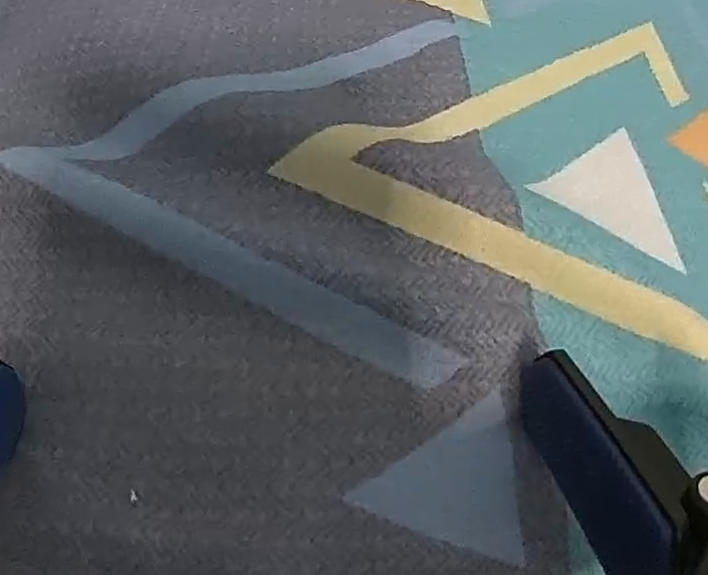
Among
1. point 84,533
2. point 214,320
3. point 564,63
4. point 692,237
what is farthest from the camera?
point 564,63

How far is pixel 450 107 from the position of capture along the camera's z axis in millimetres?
152

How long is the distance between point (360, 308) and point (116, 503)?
2.37 inches

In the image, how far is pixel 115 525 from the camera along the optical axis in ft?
0.324

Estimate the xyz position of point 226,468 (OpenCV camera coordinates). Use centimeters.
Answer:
(-2.2, 3.3, 10.7)

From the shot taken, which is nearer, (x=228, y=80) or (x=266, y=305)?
(x=266, y=305)

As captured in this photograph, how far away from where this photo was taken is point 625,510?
3.14 inches

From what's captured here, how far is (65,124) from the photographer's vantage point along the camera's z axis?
5.34 inches

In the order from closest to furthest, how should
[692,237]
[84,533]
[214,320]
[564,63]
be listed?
1. [84,533]
2. [214,320]
3. [692,237]
4. [564,63]

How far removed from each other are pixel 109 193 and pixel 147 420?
0.052 m

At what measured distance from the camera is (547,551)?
0.104 metres

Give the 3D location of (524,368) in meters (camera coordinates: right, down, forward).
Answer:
(0.034, 0.017, 0.120)

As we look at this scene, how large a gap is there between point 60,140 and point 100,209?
0.026 m

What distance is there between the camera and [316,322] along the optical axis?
0.120 meters

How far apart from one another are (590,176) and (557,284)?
0.035m

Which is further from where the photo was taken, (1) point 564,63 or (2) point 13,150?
(1) point 564,63

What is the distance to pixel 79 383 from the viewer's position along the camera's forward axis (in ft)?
0.360

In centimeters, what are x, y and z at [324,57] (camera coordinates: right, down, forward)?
(-0.7, -6.1, 15.6)

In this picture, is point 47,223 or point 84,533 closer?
point 84,533

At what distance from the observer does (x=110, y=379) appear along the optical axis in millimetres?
111

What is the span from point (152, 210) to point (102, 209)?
0.012m

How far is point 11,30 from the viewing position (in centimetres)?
15.2
